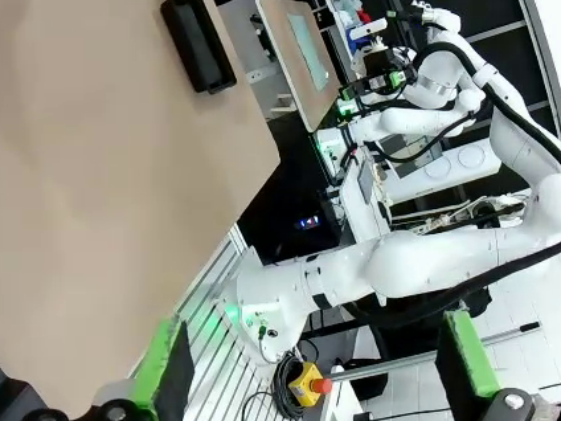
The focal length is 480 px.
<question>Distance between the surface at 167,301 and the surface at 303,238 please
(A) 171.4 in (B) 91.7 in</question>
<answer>B</answer>
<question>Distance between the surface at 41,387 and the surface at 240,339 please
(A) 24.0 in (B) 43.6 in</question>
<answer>A</answer>
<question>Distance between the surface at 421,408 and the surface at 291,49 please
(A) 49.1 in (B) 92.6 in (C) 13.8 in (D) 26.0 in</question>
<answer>B</answer>
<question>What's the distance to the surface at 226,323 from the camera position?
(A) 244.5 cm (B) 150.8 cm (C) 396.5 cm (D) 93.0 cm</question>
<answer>D</answer>
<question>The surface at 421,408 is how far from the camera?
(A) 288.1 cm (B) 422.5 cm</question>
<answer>A</answer>
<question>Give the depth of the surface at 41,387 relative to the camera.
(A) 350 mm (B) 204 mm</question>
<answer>A</answer>
